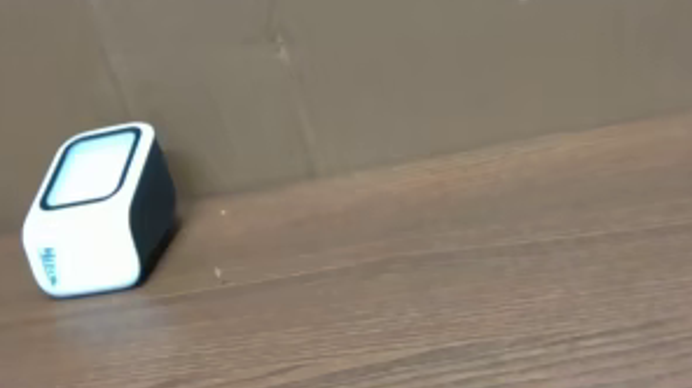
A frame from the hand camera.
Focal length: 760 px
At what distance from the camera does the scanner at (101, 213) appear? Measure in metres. The depth is 0.55 metres.
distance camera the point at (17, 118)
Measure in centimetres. Looks like 70 centimetres.
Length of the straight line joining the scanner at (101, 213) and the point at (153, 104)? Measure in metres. Around 0.15 metres, point to point.
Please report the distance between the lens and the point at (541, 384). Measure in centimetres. 37 centimetres from the camera.
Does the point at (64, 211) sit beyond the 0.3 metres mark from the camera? yes
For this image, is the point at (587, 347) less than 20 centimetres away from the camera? no
